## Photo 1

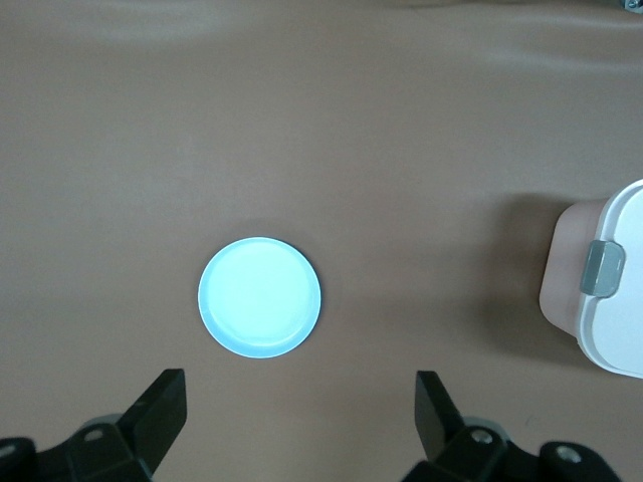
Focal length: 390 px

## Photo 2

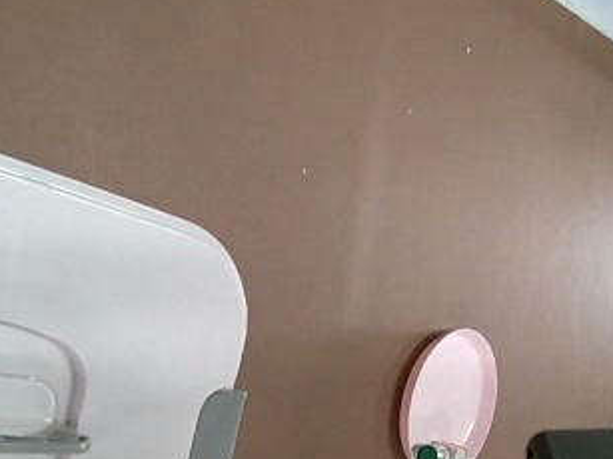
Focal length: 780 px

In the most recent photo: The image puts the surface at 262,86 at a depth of 652 millimeters.
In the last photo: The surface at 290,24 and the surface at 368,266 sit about 241 millimeters from each other.
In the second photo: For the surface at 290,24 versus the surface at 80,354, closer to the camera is the surface at 80,354.
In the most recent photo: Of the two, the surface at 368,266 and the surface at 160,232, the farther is the surface at 368,266.
